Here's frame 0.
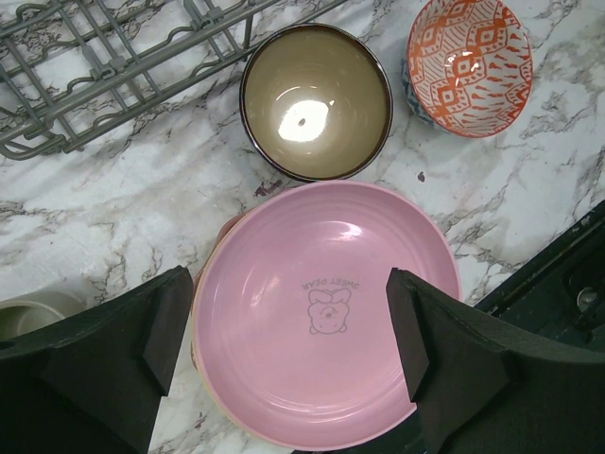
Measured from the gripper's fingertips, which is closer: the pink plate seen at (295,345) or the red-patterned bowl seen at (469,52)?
pink plate
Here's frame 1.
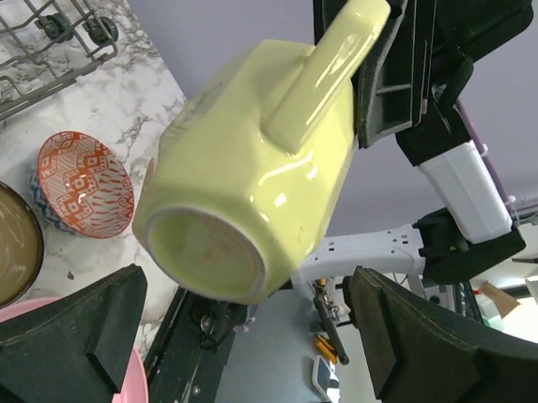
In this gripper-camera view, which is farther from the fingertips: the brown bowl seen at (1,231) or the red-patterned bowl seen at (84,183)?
red-patterned bowl
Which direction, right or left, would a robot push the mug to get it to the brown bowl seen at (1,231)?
left
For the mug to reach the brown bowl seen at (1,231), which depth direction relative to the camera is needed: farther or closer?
farther
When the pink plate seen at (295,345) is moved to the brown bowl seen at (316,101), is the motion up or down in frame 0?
up
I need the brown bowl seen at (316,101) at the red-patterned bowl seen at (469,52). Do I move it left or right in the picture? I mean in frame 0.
right
